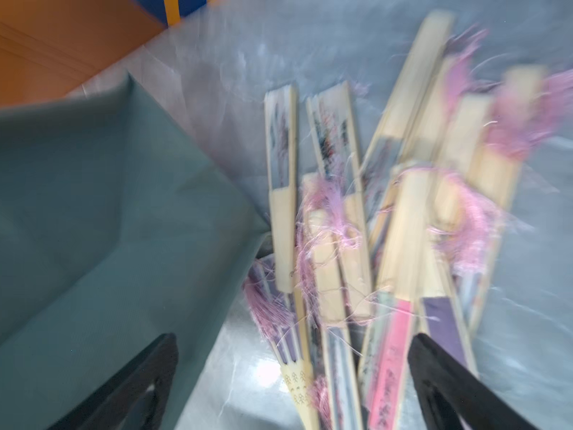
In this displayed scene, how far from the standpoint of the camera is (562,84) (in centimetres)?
16.5

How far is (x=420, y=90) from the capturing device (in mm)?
204

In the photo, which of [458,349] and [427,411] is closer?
[427,411]

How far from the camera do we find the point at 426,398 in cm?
8.4

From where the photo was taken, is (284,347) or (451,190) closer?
(451,190)

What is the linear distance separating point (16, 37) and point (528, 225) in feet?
2.321

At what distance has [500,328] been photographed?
0.600 feet

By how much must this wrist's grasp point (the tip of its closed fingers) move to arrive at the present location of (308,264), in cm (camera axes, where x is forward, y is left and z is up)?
(14.9, -1.9, 0.3)

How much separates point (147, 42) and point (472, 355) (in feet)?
1.897

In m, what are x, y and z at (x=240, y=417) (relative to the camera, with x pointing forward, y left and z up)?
(0.296, 0.055, -0.228)

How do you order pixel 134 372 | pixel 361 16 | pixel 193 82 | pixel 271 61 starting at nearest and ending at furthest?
pixel 134 372 < pixel 361 16 < pixel 271 61 < pixel 193 82

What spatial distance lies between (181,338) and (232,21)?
359 mm

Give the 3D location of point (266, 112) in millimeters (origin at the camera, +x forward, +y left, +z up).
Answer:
(285, 23, 113)

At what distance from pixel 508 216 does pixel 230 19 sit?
14.92 inches

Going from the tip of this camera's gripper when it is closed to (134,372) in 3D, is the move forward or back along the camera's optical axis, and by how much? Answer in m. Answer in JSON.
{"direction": "back", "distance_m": 0.021}

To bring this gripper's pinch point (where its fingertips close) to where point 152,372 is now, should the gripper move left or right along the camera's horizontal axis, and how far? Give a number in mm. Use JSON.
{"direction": "left", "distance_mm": 48}

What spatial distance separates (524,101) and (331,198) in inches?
6.13

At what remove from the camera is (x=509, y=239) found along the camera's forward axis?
18.1 cm

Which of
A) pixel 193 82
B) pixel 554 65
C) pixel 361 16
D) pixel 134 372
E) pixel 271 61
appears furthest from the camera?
pixel 193 82

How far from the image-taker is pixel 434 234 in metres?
0.187

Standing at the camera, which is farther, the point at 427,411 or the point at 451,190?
the point at 451,190

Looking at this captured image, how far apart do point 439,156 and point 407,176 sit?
3.2 cm

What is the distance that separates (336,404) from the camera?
0.226 meters

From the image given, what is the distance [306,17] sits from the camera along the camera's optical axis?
27.0cm

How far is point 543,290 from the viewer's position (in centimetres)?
17.2

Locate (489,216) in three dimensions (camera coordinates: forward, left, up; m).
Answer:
(0.176, -0.153, -0.001)

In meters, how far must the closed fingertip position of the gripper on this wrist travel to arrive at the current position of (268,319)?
0.184
